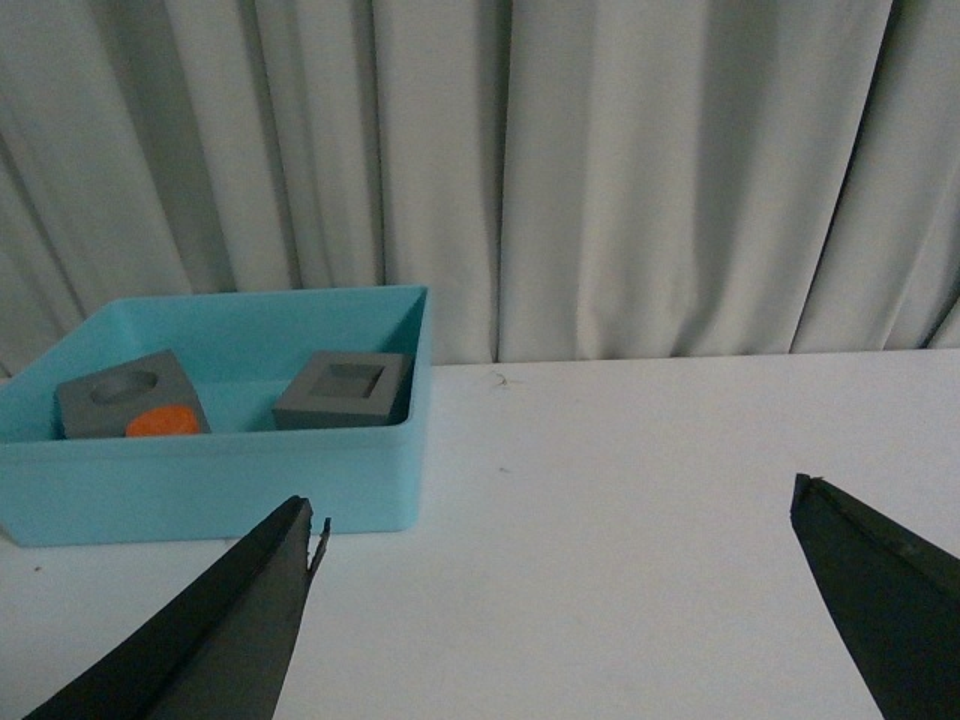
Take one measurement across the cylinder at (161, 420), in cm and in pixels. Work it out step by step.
True size ≈ 4.9 cm
Edge pixels: (129, 422), (196, 418)
Size in the image = √((196 − 129)² + (422 − 418)²) = 67 px
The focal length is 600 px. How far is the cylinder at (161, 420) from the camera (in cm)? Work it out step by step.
Distance = focal length × true size ÷ size in the image = 600 × 4.9 ÷ 67 = 43.9 cm
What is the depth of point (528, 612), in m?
0.385
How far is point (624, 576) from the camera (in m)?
0.407
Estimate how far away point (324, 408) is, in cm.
43.9
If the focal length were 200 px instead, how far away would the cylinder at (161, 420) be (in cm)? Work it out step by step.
Distance = focal length × true size ÷ size in the image = 200 × 4.9 ÷ 67 = 14.6 cm
